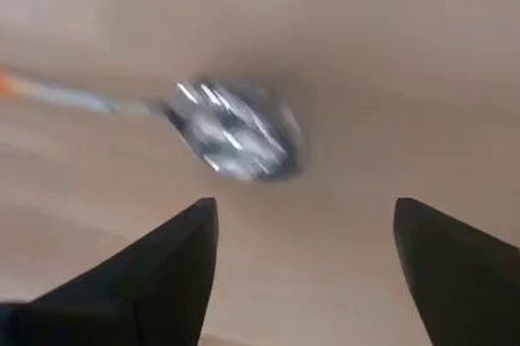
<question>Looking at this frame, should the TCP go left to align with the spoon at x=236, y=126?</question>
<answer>yes</answer>
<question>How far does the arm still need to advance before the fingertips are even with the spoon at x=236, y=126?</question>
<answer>5.7 centimetres</answer>
